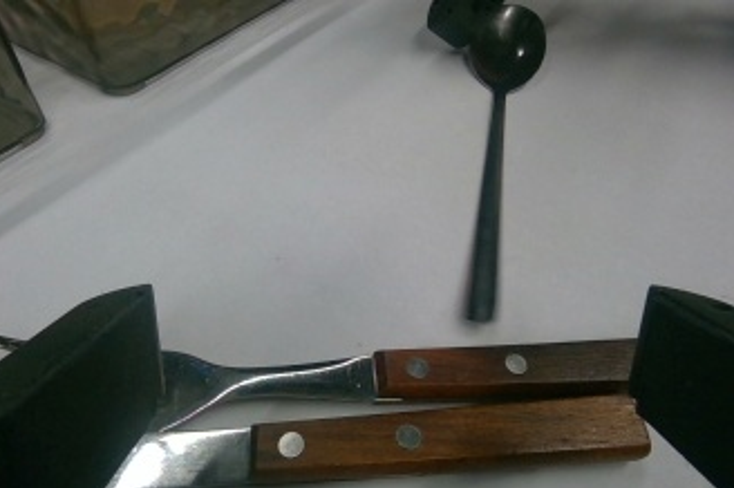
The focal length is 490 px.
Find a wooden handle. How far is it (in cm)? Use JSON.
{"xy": [587, 430], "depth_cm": 11.8}
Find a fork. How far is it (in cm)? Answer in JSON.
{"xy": [500, 372], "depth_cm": 12.6}
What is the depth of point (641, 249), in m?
0.173
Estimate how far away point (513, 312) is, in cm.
15.2
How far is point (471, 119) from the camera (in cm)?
21.3
